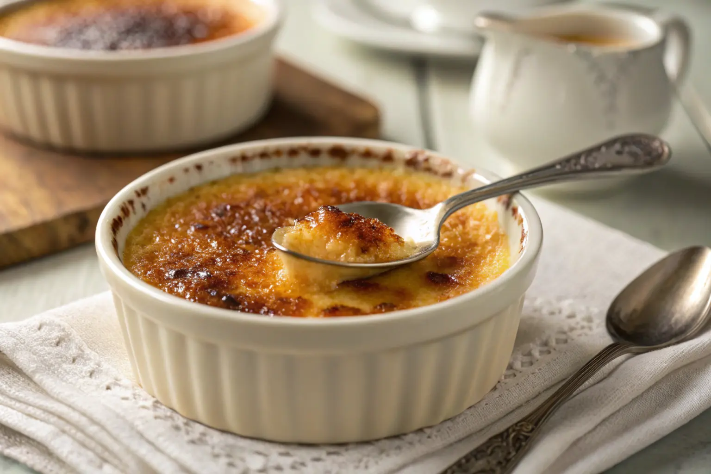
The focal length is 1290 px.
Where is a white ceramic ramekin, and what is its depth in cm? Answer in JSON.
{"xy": [313, 351], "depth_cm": 31.9}
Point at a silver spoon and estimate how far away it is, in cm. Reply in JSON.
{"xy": [550, 173], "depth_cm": 38.6}
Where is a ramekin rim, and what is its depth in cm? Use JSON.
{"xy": [301, 321], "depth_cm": 31.5}
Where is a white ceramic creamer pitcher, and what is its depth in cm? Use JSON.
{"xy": [574, 79], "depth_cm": 46.5}
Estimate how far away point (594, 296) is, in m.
0.406
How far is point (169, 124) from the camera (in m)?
0.506
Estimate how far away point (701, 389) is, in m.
0.356
